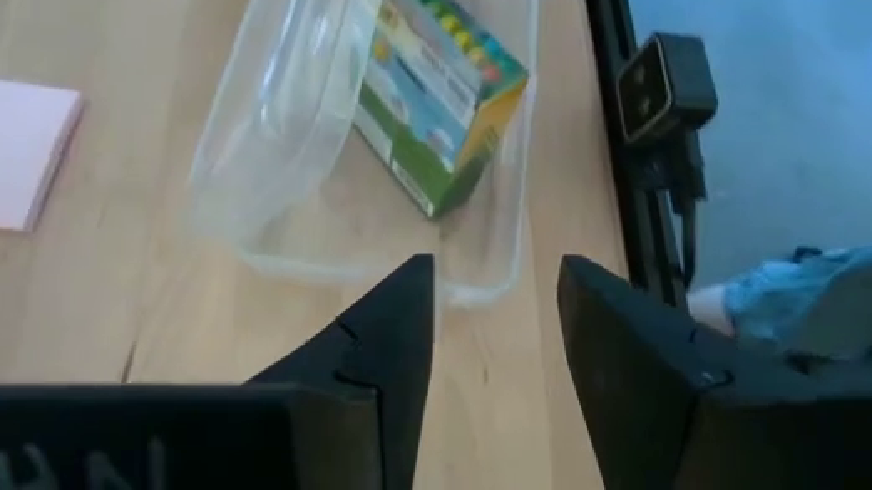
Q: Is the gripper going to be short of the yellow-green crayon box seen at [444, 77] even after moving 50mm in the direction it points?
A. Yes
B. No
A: A
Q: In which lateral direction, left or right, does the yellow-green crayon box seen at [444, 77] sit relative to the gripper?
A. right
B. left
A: B
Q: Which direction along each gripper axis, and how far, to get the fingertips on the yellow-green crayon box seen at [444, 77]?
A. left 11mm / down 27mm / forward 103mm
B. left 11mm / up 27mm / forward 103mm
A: B
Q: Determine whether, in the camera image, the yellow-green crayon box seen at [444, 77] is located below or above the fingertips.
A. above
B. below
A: A
